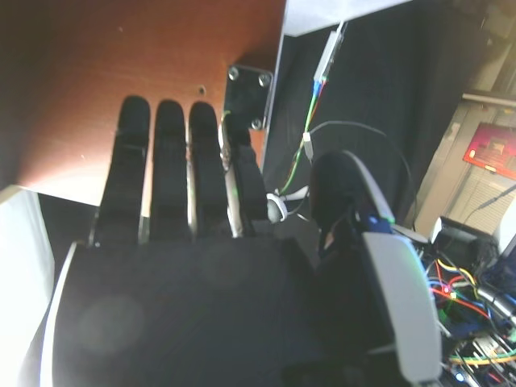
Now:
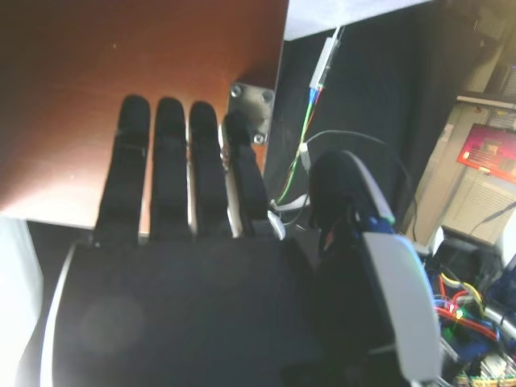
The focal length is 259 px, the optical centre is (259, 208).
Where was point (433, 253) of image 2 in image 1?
[431, 242]
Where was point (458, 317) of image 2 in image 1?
[452, 298]
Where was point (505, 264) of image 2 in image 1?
[500, 252]
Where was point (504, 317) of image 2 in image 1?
[495, 298]
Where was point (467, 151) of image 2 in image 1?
[473, 150]
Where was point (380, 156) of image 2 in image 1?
[384, 152]
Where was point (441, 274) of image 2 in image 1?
[437, 260]
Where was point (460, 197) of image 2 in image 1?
[465, 196]
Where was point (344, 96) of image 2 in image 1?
[349, 91]
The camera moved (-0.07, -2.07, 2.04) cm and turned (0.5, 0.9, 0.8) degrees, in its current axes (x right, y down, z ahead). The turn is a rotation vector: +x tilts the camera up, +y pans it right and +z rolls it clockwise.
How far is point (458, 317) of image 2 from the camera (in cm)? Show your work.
Match in image 1: (452, 298)
Lens distortion: too large to triangulate
Depth ≈ 33.2 cm
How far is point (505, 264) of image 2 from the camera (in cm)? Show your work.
Match in image 1: (500, 252)
Lens distortion: too large to triangulate
Depth ≈ 40.2 cm
